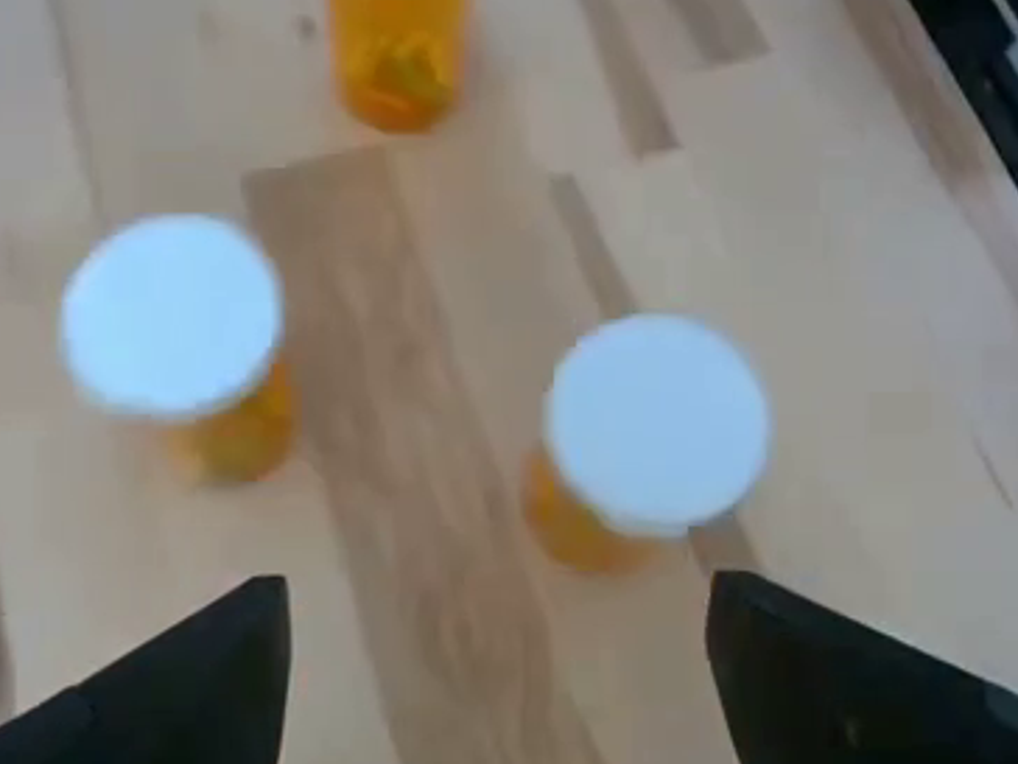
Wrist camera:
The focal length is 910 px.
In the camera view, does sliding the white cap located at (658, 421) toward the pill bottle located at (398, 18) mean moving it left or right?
left
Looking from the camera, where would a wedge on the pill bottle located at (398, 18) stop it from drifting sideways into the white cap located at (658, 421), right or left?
right
